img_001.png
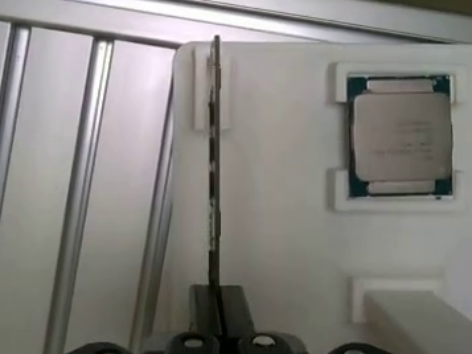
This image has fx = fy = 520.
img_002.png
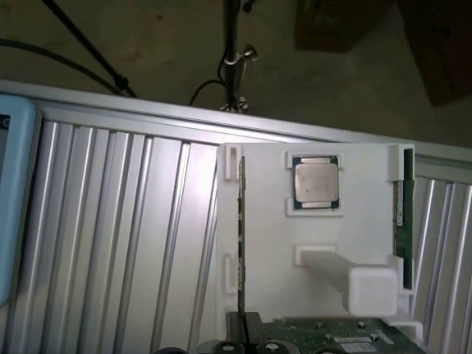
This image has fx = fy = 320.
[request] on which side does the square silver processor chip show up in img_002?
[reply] right
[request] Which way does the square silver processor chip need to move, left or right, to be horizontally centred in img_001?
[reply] left
